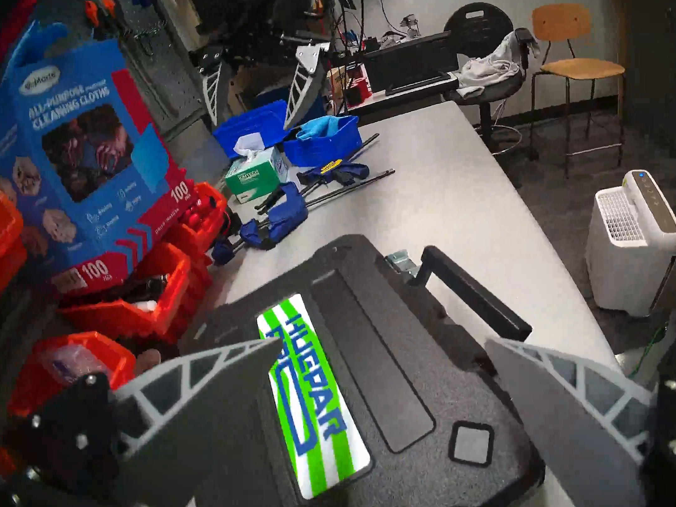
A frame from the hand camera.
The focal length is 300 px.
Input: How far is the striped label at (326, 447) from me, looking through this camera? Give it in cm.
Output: Somewhere near 16.5cm.
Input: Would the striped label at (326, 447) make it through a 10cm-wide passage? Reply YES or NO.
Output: YES.
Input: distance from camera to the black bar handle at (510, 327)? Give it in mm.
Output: 201mm, roughly.
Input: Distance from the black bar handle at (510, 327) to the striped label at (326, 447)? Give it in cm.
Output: About 13.8cm.
